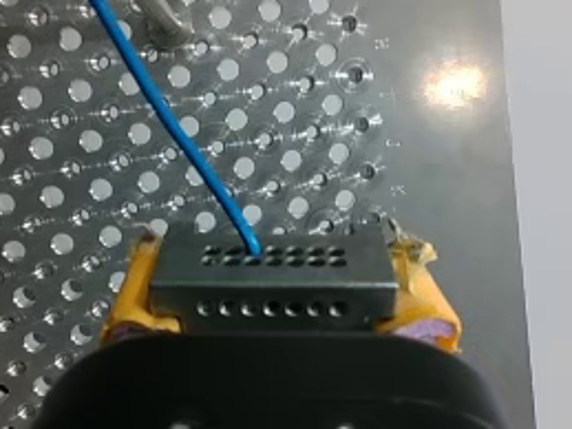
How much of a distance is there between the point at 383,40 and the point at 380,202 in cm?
7.2

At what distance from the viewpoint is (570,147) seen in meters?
0.327

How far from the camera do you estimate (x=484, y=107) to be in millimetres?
305

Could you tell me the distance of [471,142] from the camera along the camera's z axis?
30.7 cm

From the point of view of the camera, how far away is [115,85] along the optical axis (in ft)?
0.969

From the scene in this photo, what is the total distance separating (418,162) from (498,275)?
0.067 meters

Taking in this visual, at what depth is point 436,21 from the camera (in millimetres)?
297

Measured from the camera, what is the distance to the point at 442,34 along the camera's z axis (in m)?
0.298

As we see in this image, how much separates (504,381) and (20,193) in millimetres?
246

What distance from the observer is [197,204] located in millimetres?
305

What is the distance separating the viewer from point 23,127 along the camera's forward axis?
296 mm

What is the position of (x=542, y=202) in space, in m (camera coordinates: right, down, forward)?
(0.126, -0.006, 0.330)

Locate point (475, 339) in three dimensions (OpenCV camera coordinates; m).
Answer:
(0.092, 0.060, 0.321)

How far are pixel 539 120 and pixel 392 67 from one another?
80mm

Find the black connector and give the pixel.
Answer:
(270,293)
